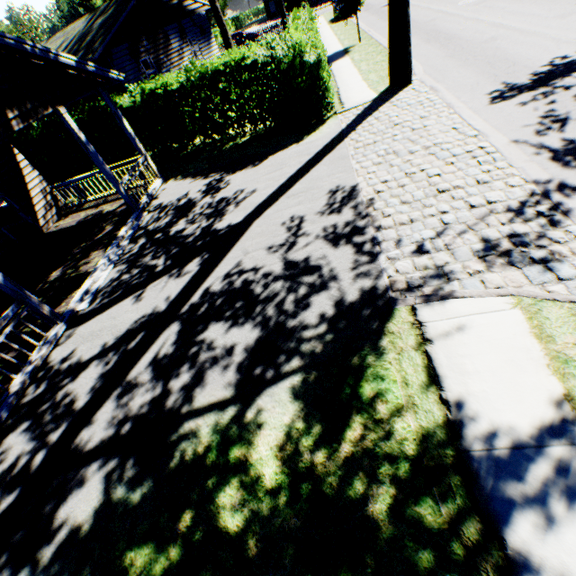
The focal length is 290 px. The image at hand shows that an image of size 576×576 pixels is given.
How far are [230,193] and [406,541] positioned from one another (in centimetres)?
929

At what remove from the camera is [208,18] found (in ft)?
209

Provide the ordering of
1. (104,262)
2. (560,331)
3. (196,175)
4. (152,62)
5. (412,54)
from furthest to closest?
(152,62) → (412,54) → (196,175) → (104,262) → (560,331)

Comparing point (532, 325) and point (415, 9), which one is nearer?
point (532, 325)

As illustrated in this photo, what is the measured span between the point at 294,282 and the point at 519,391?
12.6 ft

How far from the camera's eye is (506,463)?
3016 millimetres

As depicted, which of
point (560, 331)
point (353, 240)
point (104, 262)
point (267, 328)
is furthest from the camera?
point (104, 262)

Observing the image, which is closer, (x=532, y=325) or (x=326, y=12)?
(x=532, y=325)

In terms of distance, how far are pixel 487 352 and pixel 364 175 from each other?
5627 millimetres

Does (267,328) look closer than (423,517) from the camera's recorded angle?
No

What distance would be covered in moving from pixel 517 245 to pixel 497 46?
11.9 meters

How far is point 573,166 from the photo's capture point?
5734mm

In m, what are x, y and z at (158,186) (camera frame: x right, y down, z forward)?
(-5.27, -4.13, 11.76)

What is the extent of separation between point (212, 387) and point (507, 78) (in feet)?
41.2

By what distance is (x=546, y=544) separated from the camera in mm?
2576

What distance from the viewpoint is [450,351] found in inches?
156

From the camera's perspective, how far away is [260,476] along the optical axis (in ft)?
12.1

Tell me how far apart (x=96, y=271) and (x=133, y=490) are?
635 centimetres

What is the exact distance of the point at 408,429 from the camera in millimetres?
3566

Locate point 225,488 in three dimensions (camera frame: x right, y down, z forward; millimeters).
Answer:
(-810, 2592, 3729)

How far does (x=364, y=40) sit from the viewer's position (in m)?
18.9

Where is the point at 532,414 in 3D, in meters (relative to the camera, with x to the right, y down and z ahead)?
(2.73, 1.41, 3.22)

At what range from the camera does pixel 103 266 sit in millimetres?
8414
